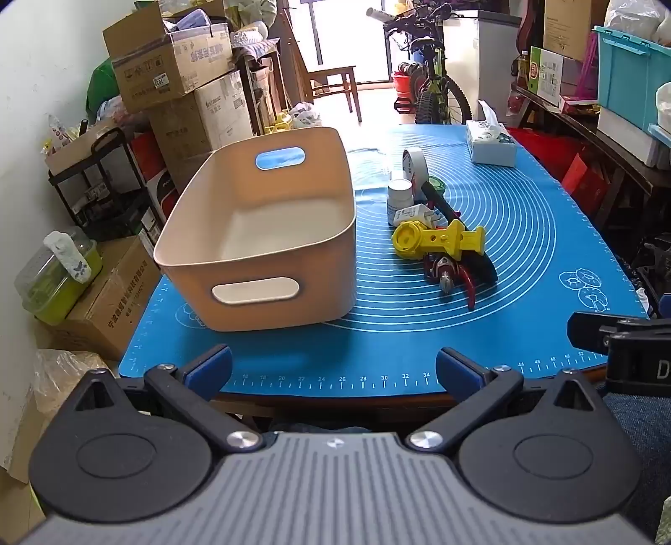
How far back from the lens is pixel (441, 160) in cm? No need to be exact. Leave out the unit. Answer: 56
Tell me the distance from the viewpoint to pixel (388, 275). Give it in cm. No need to be exact. Leave out the unit. Answer: 37
Find the depth of pixel (330, 205). Give it in cm. No need to be exact. Leave out the unit. Answer: 48
So how far is pixel (466, 32) from pixel (441, 160) in cm? No need to be exact. Leave out the unit. Answer: 137
what depth is pixel (564, 180) at
Give it in cm. No need to be exact. Leave out the unit. Answer: 86
Is it pixel (497, 344) or pixel (496, 58) that's farther from the camera? Answer: pixel (496, 58)
What's the camera depth reading for pixel (466, 32) in cm? No need to be exact. Leave out the unit. Answer: 121
